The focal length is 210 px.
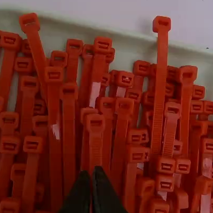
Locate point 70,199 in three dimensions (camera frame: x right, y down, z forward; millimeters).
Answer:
(-11, 29, 65)

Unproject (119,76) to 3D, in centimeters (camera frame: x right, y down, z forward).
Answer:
(0.7, -1.6, 11.4)

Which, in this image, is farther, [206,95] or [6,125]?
[206,95]

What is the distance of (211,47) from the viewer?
143mm

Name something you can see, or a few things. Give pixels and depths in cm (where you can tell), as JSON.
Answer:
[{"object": "pale green tray", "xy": [127, 40], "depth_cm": 11.9}, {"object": "orange cable ties", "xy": [72, 135]}]

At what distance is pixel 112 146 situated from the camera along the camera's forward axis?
0.107m

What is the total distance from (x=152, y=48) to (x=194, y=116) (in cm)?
4.8

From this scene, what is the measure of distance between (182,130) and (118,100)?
4.2 cm

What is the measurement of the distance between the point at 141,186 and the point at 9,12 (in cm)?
11.3

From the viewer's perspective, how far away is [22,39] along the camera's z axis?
10.9cm

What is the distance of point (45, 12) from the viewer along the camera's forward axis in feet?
0.355

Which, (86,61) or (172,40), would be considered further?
(172,40)

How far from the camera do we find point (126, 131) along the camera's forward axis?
0.355ft

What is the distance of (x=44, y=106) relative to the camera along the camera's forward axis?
106 millimetres

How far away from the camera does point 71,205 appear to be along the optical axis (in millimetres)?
61

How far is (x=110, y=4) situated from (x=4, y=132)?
9.8 centimetres

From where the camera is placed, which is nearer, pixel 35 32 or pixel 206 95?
pixel 35 32

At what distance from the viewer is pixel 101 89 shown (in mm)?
114
